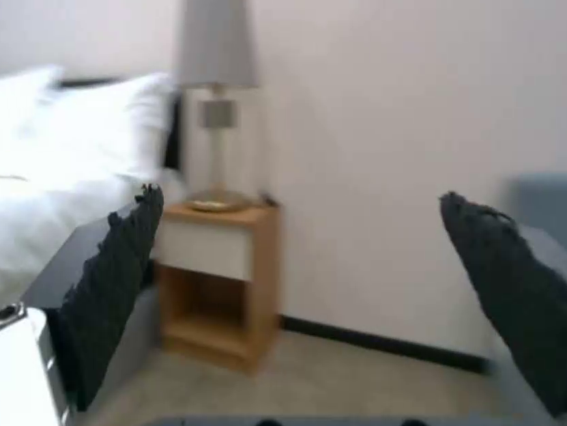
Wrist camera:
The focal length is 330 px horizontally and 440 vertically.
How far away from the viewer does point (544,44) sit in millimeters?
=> approximately 1090 mm
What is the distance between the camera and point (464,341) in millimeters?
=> approximately 1290 mm
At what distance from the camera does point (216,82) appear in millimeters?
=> approximately 1143 mm
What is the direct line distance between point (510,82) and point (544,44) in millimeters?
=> approximately 122 mm
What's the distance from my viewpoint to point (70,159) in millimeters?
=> approximately 992 mm
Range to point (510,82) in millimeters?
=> approximately 1135 mm
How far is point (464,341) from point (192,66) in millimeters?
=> approximately 1266 mm
